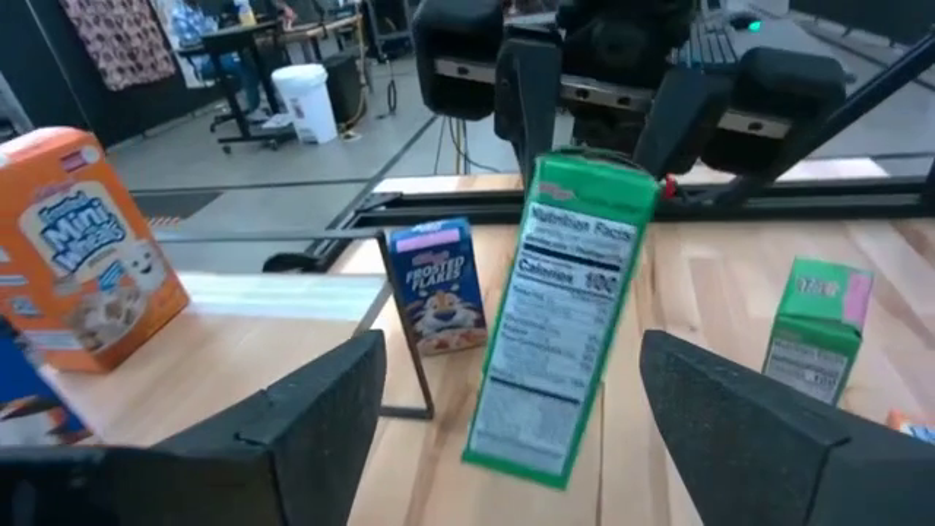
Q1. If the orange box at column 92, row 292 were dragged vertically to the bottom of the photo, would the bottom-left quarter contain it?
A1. Yes.

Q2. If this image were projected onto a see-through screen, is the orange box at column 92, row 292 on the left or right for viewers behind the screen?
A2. Right.

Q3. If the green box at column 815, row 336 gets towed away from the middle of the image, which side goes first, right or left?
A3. Right.

